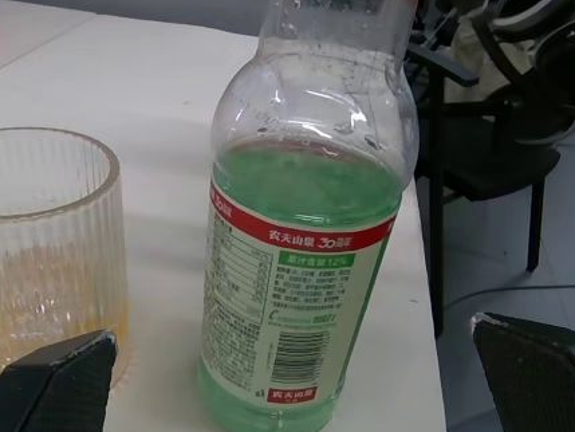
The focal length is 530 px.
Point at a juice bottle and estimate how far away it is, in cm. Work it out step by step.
Location: (314, 136)
Opposite edges: (211, 198), (397, 209)
Span in pixels = √((397 - 211)² + (209 - 198)²) = 186 px
Actual span ≈ 5.6 cm
Distance = focal length · actual span / span in pixels = 530 · 5.6 / 186 = 16.0 cm
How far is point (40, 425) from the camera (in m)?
0.068
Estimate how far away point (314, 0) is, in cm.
14.4
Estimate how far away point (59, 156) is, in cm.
20.9
